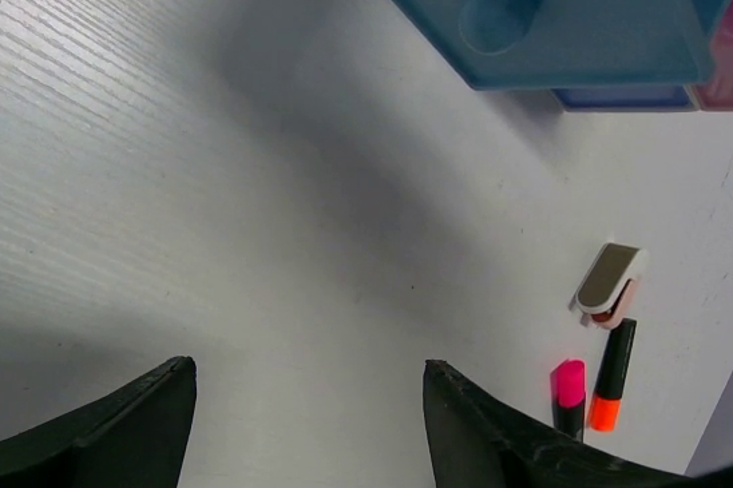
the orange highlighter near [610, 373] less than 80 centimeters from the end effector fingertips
yes
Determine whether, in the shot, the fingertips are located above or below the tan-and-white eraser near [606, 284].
below
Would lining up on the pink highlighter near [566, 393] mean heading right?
yes
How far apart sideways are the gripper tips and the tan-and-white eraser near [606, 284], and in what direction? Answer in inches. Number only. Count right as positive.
+8.7
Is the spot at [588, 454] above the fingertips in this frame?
no
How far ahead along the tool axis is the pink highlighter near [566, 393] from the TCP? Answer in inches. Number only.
5.5
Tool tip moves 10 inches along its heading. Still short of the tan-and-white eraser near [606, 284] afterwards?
no
